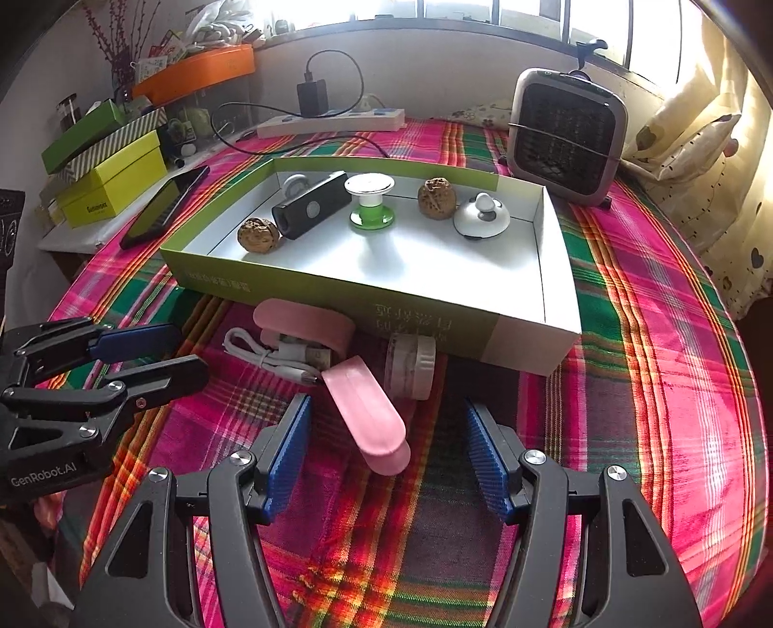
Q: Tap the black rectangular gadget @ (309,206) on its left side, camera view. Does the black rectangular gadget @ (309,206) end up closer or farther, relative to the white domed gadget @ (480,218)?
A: closer
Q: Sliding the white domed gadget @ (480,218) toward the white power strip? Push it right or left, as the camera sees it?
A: left
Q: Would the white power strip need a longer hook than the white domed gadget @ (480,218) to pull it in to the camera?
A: yes
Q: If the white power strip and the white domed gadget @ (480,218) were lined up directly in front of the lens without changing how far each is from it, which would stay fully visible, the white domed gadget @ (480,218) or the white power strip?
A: the white domed gadget
